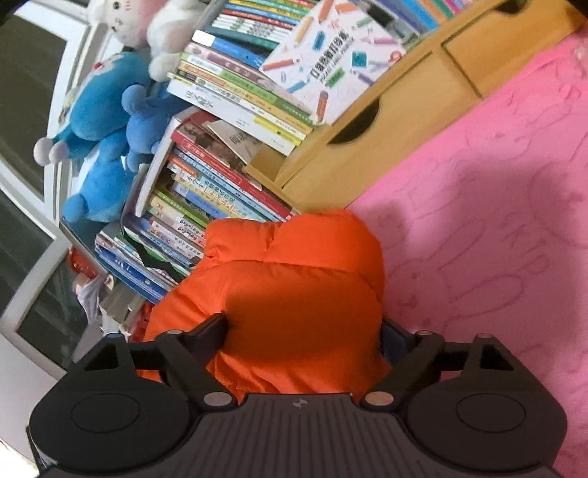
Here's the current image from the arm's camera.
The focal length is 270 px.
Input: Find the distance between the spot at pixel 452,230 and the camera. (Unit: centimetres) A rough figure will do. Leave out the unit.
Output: 17
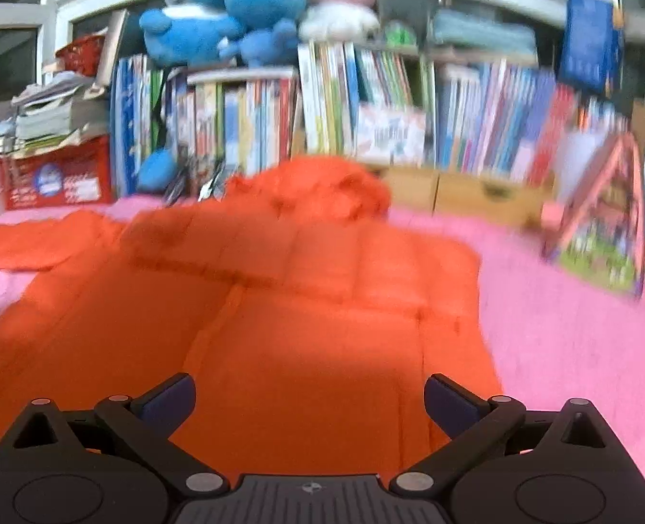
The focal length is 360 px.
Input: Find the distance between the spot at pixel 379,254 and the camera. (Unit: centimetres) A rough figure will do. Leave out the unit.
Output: 36
